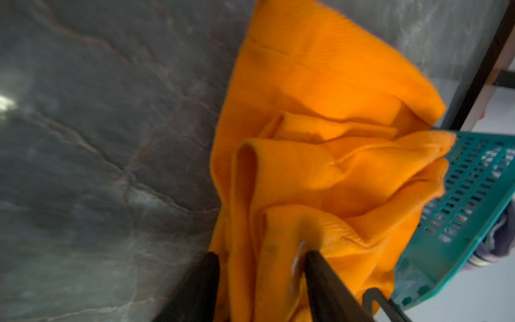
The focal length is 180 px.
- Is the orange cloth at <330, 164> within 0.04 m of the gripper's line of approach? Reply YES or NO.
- NO.
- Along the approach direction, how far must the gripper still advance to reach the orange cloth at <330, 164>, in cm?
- Approximately 2.0 cm.
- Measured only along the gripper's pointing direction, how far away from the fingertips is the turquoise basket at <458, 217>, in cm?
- Approximately 9.6 cm.
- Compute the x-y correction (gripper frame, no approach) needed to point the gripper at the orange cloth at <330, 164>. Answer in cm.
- 3.7 cm to the right, 4.3 cm up.
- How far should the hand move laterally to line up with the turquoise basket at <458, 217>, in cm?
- 23.5 cm to the right.
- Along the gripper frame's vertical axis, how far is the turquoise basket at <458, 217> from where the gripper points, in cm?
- 6.4 cm down.
